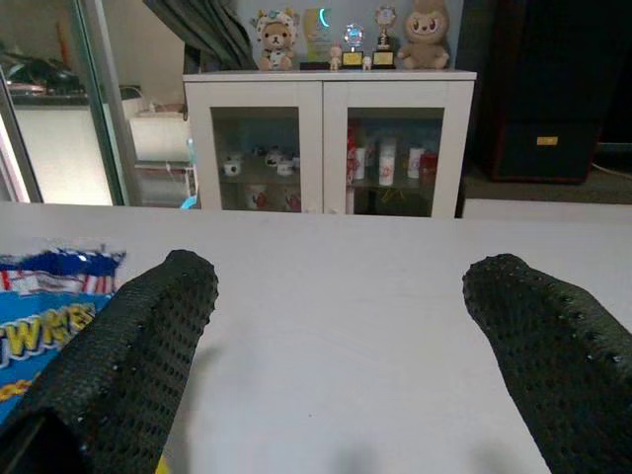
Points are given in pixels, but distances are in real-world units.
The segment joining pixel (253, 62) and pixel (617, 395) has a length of 119.7 cm.
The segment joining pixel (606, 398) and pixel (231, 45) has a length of 120.8 cm.
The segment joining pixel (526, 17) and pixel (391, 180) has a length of 44.5 cm.
